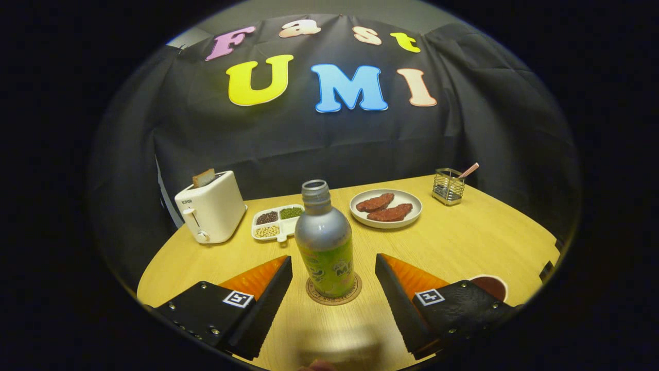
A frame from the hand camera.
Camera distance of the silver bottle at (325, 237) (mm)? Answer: The depth is 149mm.
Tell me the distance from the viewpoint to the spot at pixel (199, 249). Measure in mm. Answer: 319mm.
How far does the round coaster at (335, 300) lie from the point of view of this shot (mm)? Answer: It's 199mm away.
